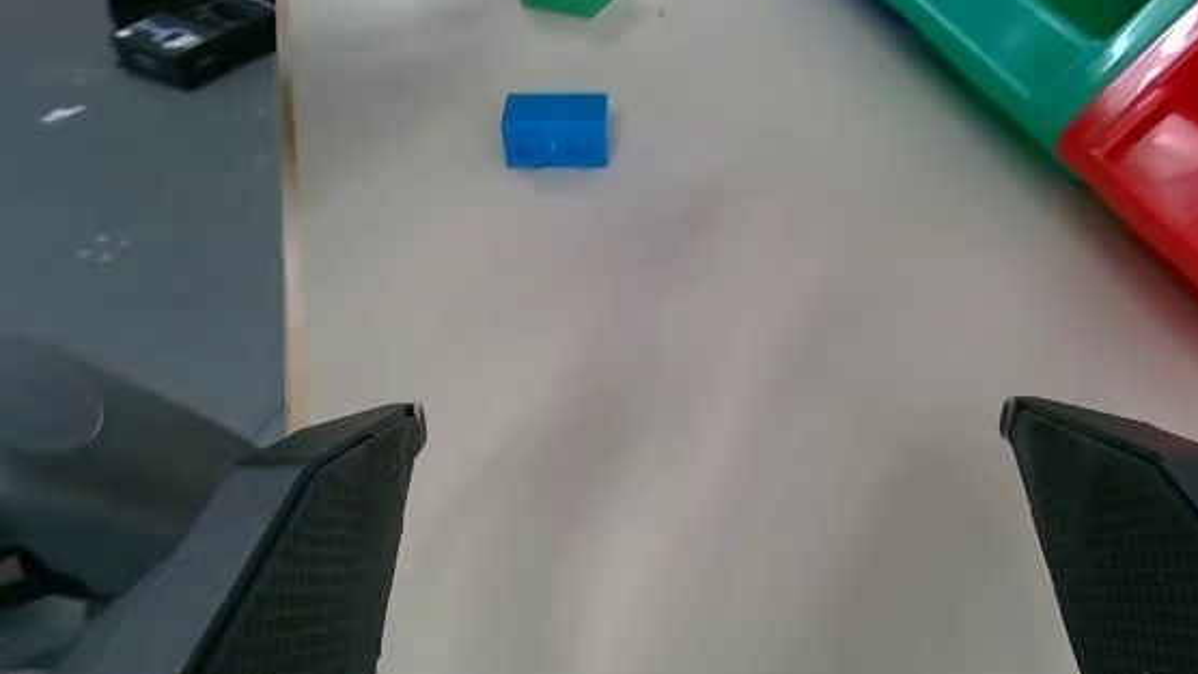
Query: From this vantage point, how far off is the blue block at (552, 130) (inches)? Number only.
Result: 10.0
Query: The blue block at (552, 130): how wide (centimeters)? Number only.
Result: 2.2
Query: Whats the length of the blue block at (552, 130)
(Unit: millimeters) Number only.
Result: 31
